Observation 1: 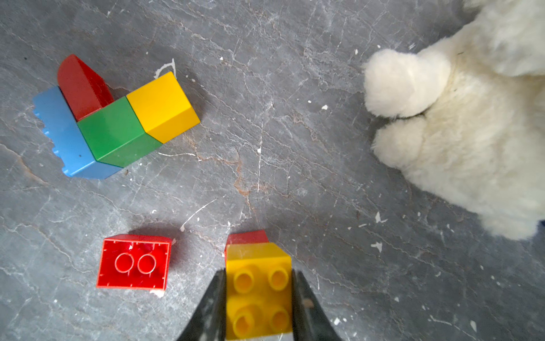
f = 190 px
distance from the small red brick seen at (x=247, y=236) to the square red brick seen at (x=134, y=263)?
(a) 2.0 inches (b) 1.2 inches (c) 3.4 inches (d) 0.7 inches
(c) 3.4 inches
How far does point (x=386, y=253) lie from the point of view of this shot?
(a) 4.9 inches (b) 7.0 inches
(b) 7.0 inches
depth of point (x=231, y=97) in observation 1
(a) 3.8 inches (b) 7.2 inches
(b) 7.2 inches
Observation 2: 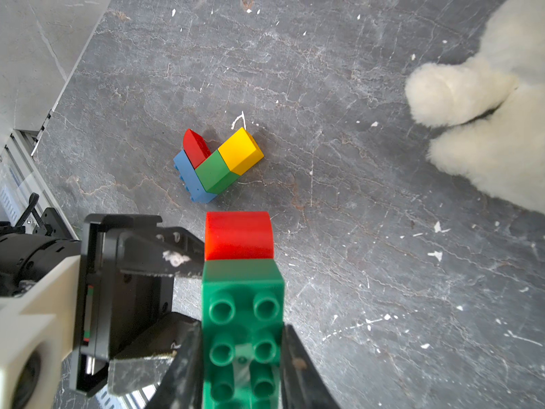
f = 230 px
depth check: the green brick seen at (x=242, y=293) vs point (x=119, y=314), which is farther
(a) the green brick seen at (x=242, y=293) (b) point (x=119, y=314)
(b) point (x=119, y=314)
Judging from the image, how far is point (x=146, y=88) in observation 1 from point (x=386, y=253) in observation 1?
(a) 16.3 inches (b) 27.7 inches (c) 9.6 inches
(c) 9.6 inches
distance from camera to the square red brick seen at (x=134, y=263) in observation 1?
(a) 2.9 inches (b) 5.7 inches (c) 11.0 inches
(b) 5.7 inches
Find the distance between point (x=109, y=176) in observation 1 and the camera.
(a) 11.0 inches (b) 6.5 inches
(b) 6.5 inches
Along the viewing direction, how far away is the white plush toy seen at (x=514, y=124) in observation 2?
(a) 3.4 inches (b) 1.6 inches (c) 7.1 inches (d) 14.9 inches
(c) 7.1 inches
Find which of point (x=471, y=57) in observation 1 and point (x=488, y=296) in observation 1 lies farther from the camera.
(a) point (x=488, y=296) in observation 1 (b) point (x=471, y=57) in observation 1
(a) point (x=488, y=296) in observation 1
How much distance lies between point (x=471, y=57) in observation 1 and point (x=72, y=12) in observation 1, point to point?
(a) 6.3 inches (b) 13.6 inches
(b) 13.6 inches
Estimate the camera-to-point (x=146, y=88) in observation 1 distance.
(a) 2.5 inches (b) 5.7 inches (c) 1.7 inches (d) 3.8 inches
(b) 5.7 inches
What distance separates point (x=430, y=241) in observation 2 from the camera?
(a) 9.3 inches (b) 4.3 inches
(a) 9.3 inches
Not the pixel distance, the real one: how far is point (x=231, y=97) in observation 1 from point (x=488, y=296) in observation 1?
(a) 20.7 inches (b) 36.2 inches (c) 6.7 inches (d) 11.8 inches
(d) 11.8 inches
